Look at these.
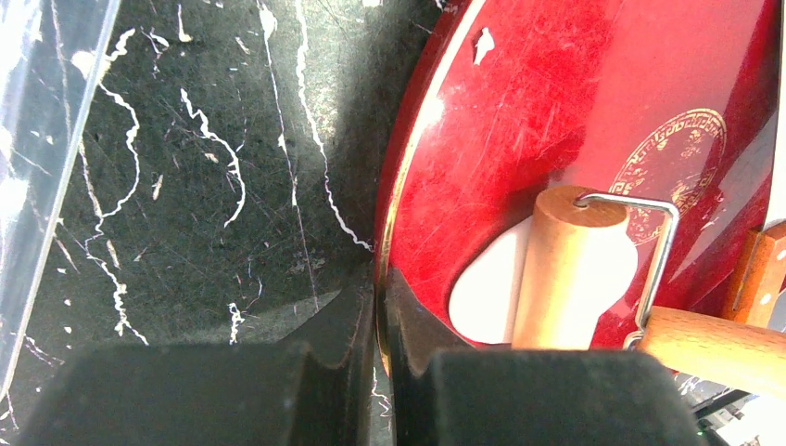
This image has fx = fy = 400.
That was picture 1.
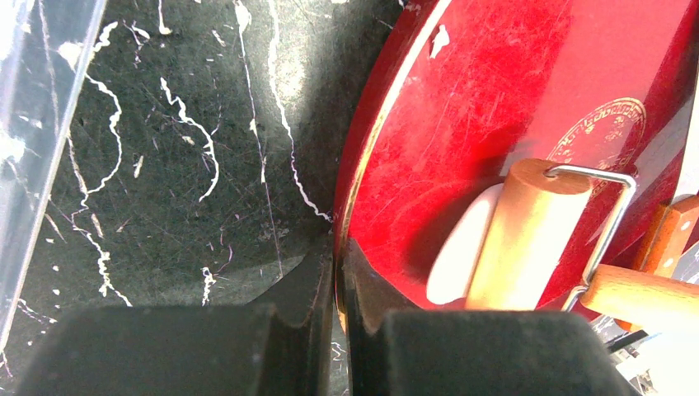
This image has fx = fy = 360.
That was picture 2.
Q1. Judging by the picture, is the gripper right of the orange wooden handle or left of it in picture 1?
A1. left

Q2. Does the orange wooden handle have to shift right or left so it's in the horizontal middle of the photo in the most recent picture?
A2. left

